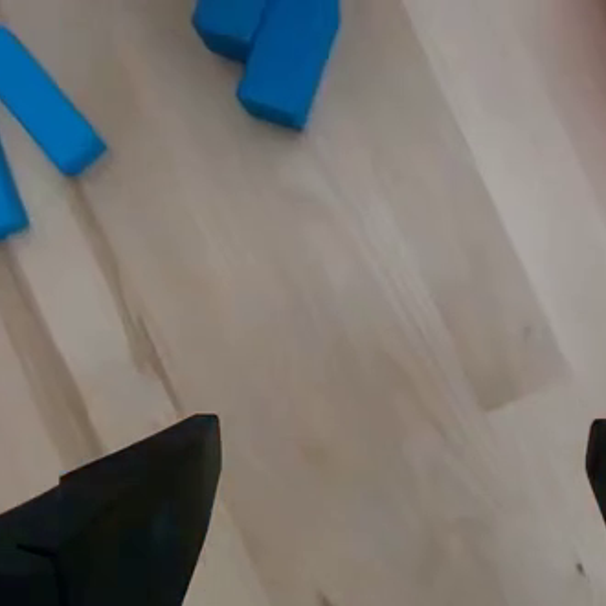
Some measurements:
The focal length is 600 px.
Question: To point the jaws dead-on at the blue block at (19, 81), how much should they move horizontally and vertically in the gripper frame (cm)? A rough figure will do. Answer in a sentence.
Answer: Jog 18 centimeters left and 7 centimeters up.

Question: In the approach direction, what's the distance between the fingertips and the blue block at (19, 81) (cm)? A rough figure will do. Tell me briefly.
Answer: About 22 centimeters.

